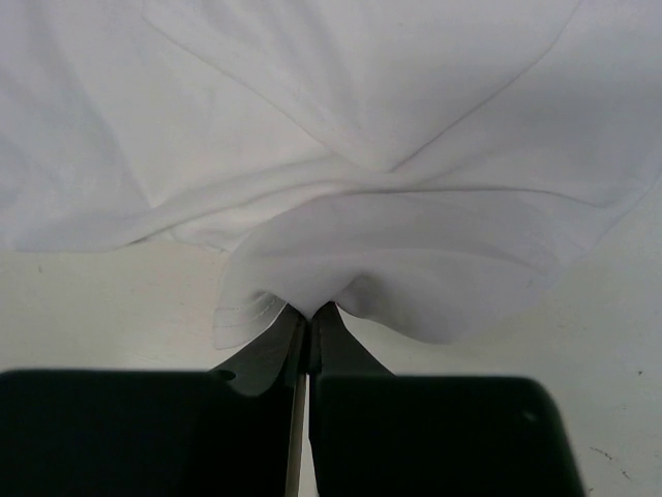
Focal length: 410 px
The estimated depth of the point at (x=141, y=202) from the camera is 10.0in.
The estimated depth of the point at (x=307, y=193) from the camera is 8.8in.
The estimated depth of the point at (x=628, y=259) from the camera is 7.6in.
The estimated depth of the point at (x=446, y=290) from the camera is 8.5in.
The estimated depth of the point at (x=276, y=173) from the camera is 8.7in.
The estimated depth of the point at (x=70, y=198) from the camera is 10.6in.
